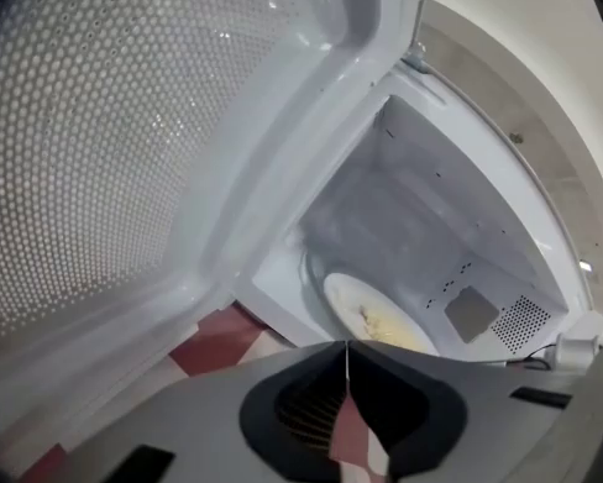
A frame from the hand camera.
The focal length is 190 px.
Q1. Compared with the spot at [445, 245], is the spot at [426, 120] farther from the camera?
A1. no

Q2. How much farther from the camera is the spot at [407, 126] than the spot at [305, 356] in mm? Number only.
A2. 30

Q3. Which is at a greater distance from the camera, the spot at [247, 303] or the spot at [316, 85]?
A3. spot at [247, 303]

